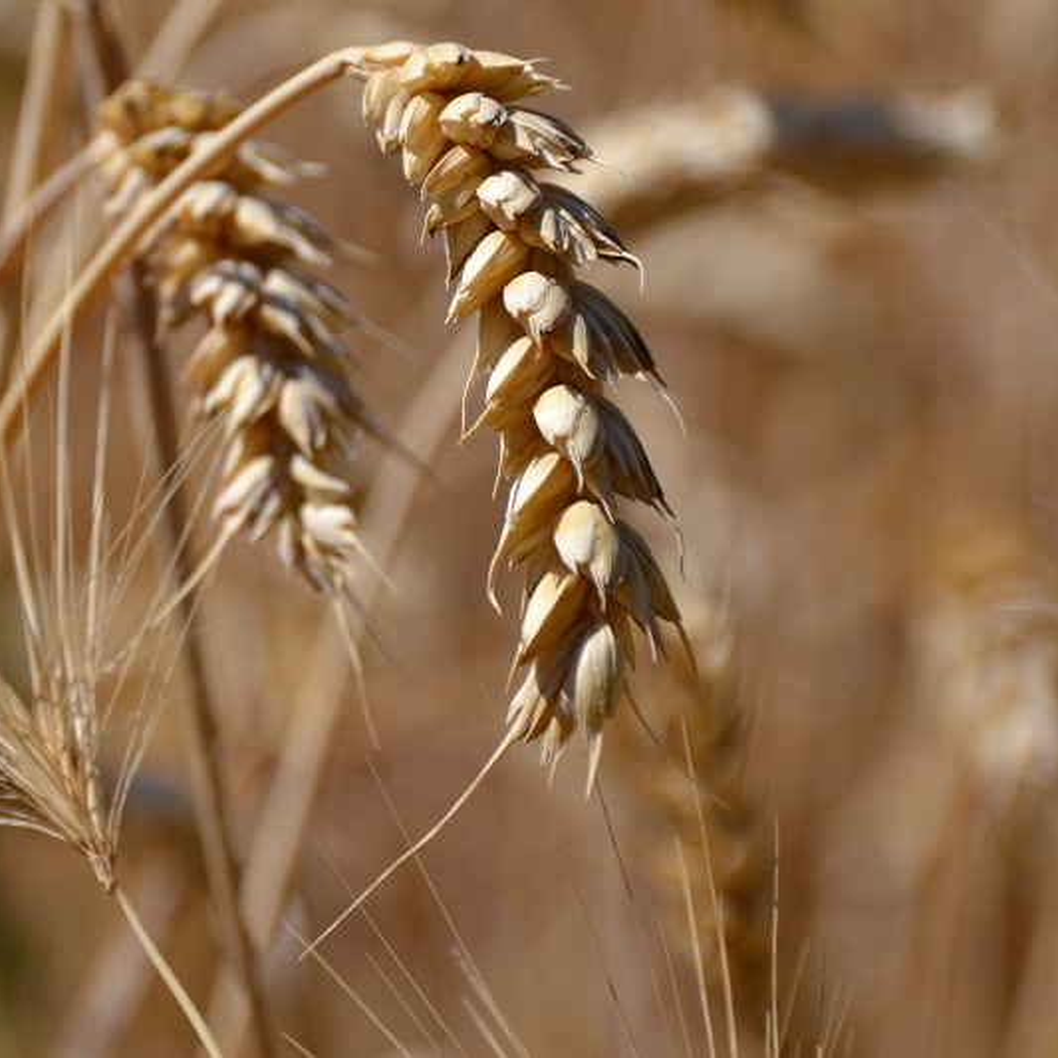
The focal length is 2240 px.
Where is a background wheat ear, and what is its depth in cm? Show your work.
Location: (249, 328)
Edges: (169, 90), (336, 594)
Size in pixels = √((336 − 169)² + (594 − 90)²) = 531 px
True size ≈ 6.5 cm
Distance = focal length × true size / size in pixels = 2240 × 6.5 / 531 = 27.4 cm
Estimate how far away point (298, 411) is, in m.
0.264
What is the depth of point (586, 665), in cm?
21.9
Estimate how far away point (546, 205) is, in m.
0.227
